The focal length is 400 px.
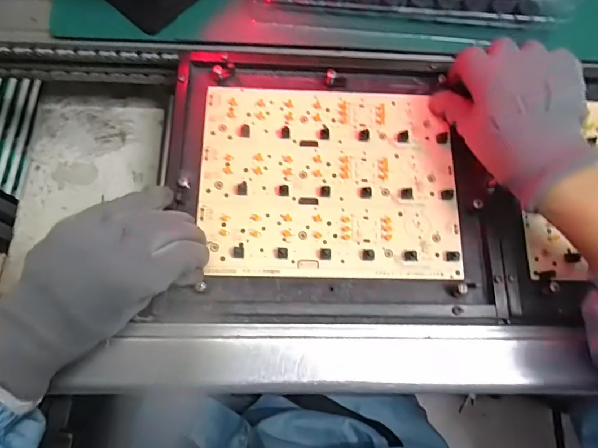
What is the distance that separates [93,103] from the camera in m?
0.457

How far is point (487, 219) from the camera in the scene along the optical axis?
33.1 cm

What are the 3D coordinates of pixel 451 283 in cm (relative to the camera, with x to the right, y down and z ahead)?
(12.3, 4.8, 32.2)

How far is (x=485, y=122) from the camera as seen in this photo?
0.301m

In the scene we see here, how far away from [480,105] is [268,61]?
0.188 meters

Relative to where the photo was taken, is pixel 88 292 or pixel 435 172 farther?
pixel 435 172

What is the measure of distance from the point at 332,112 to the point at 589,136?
231 millimetres

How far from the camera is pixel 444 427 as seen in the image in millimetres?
995

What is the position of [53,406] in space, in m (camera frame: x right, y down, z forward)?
(-0.469, 0.348, 0.758)

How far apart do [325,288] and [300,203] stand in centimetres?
7.3

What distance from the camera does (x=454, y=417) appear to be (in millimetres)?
977

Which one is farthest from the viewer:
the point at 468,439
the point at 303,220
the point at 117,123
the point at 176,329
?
the point at 468,439

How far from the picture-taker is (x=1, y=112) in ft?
1.952

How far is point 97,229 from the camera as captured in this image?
25.2 cm

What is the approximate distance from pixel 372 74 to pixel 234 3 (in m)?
0.142

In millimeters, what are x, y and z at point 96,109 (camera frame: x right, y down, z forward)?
(-232, -131, 456)

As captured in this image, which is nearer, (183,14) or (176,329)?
(176,329)

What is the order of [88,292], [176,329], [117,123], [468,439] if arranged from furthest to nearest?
1. [468,439]
2. [117,123]
3. [176,329]
4. [88,292]

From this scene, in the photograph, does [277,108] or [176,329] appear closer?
[176,329]

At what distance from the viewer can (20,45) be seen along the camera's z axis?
361 millimetres

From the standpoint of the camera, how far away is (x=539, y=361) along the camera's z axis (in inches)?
12.52

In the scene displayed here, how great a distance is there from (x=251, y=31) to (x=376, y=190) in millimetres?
185

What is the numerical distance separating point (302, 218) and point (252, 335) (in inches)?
3.98
